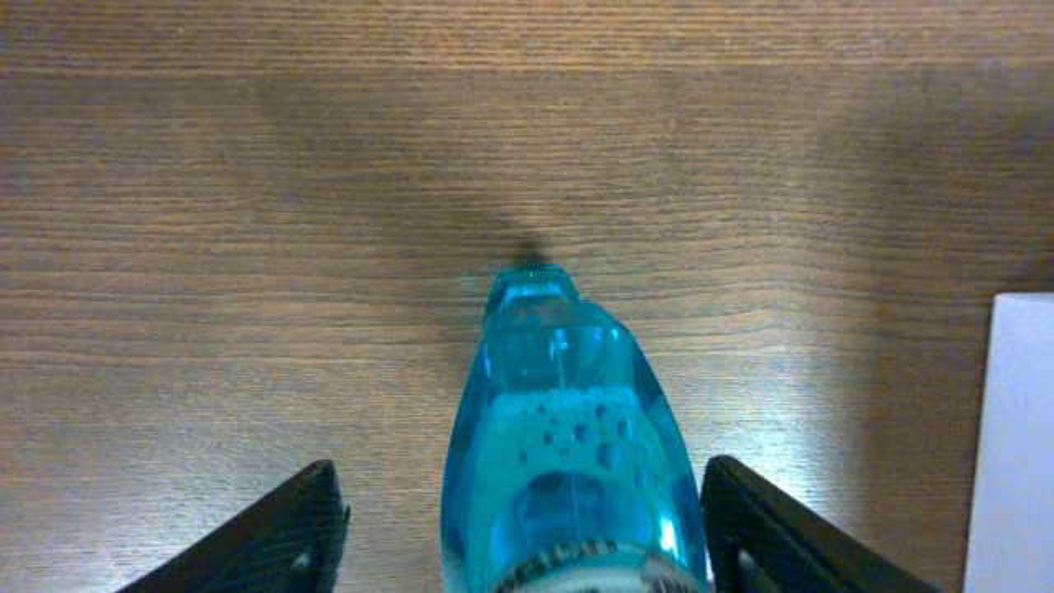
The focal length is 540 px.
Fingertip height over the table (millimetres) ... 112
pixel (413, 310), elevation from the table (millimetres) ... 0
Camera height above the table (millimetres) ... 203
